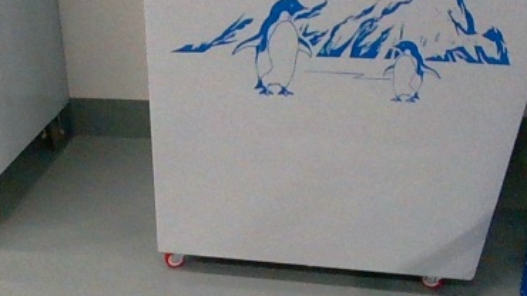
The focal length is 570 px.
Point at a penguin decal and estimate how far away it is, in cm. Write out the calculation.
Position in the image: (279, 41)
Opposite edges: (255, 86), (298, 2)
Size in pixels = √((298 − 255)² + (86 − 2)²) = 94 px
Real size ≈ 11.9 cm
Distance = focal length × real size / size in pixels = 570 × 11.9 / 94 = 72.2 cm
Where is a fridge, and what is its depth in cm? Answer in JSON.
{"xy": [346, 32], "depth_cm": 71.7}
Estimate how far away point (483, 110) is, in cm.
74.3
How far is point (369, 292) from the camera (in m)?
0.94
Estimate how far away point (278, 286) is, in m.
0.94
